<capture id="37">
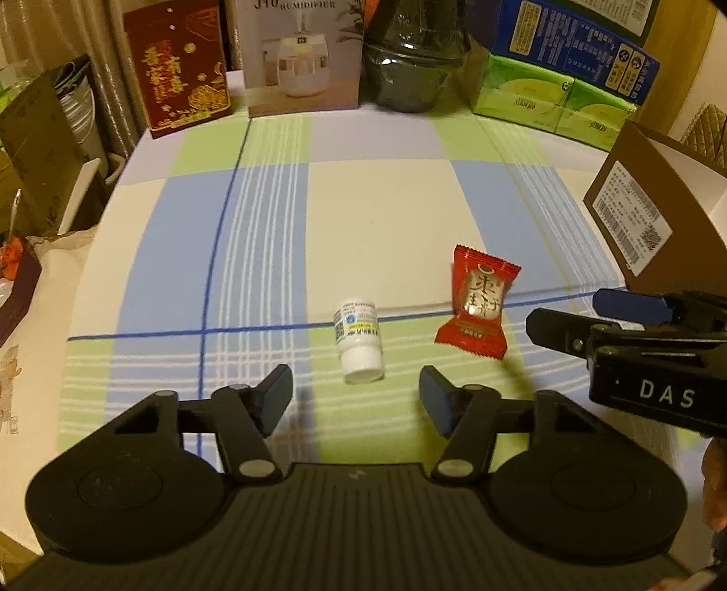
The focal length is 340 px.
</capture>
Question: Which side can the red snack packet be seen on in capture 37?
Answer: Right

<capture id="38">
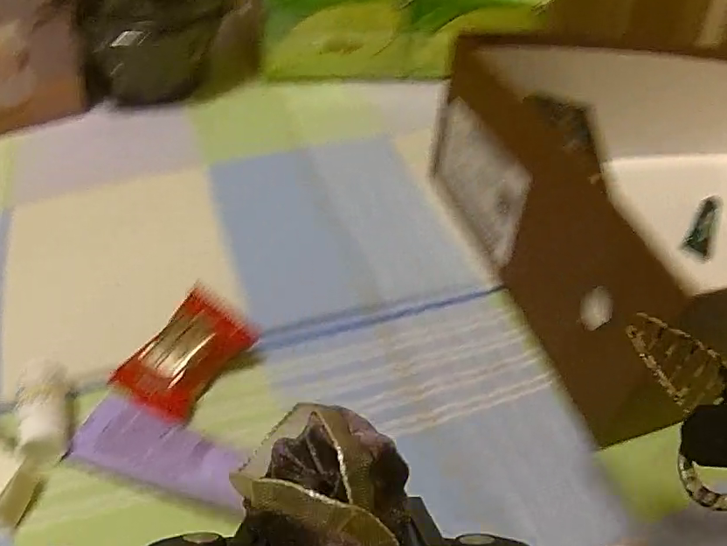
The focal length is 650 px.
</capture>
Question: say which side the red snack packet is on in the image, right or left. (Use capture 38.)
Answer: Left

